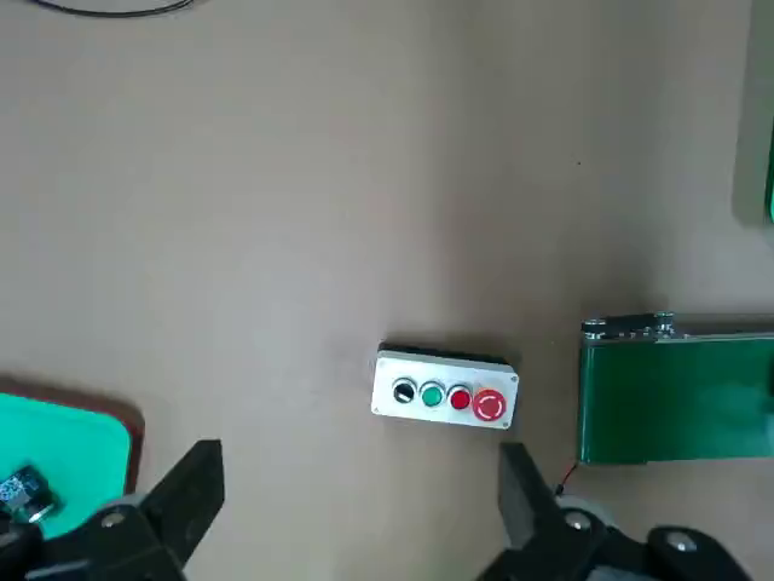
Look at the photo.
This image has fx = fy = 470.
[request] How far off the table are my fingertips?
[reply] 0.453 m
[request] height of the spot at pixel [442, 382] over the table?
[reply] 0.067 m
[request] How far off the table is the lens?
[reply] 0.598 m
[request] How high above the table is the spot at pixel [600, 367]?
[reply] 0.063 m
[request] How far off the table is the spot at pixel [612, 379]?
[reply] 0.063 m
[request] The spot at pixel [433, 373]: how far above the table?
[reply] 0.066 m
